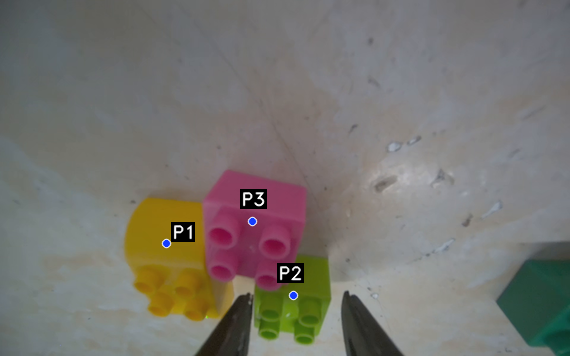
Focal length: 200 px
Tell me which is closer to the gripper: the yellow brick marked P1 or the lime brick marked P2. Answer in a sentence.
Of the two candidates, the yellow brick marked P1 and the lime brick marked P2, the one nearest the TCP is the lime brick.
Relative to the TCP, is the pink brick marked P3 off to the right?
No
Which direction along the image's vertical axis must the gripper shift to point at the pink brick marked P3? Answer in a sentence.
In the gripper's camera frame, the direction toward the pink brick marked P3 is up.
